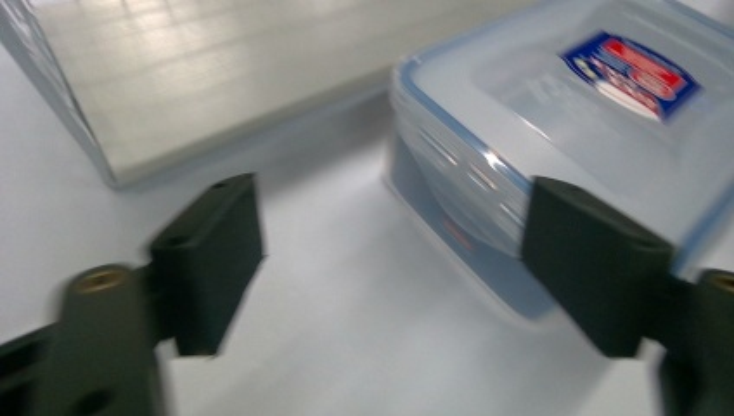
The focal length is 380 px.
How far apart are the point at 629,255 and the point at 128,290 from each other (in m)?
0.092

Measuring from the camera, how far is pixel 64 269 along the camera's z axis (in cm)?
15.8

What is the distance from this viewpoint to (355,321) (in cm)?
16.2

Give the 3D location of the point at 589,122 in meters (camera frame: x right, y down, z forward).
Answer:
(0.086, -0.033, 0.145)

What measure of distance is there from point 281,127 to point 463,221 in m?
0.119

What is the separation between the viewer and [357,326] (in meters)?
0.160

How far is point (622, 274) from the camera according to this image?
0.073 metres

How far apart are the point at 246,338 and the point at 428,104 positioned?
0.117 meters

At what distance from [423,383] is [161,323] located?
11.1 cm

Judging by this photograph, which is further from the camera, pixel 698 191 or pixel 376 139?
pixel 376 139

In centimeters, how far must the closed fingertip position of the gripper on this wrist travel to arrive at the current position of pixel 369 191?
9.0

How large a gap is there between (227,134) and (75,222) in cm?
7.9

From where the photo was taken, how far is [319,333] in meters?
0.157

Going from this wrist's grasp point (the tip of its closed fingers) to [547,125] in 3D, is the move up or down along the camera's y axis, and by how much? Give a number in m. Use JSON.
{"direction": "up", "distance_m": 0.033}

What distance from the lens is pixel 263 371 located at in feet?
0.478

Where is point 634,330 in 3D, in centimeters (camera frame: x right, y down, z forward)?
(5.3, 2.4, 7.4)

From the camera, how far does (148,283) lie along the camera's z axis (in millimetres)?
71

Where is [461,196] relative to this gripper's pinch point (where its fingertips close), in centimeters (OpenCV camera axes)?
(2.8, -0.7, 4.0)

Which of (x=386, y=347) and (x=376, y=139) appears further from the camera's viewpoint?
(x=376, y=139)

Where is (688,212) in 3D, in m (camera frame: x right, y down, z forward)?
(0.111, 0.001, 0.129)

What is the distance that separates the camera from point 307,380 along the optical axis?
5.75 inches

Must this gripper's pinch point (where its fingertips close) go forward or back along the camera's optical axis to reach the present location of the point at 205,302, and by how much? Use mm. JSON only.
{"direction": "back", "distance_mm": 39}

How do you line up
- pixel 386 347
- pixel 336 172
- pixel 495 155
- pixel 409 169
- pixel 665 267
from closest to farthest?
1. pixel 665 267
2. pixel 495 155
3. pixel 386 347
4. pixel 409 169
5. pixel 336 172

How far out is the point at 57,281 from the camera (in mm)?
155

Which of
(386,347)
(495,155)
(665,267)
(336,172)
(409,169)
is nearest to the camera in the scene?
(665,267)
